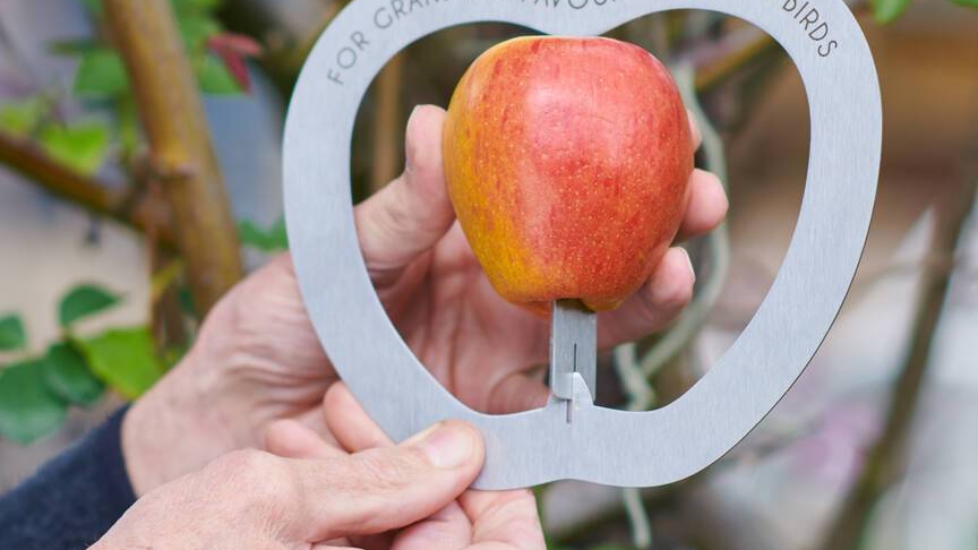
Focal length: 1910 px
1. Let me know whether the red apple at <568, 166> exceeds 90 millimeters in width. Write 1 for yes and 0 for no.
0
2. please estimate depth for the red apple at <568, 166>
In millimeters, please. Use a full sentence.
The z-distance from the camera to the red apple at <568, 166> is 500 millimeters.
